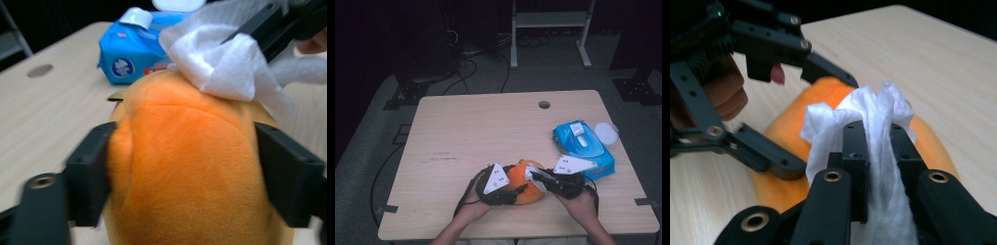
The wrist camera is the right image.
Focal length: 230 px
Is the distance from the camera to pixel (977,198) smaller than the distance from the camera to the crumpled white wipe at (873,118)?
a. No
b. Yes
a

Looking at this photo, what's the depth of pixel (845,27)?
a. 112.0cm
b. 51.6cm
b

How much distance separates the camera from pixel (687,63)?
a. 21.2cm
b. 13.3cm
b

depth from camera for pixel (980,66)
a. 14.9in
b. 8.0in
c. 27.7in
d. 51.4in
a

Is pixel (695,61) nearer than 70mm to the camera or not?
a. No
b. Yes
a

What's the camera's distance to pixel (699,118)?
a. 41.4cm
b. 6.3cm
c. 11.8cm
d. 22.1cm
c

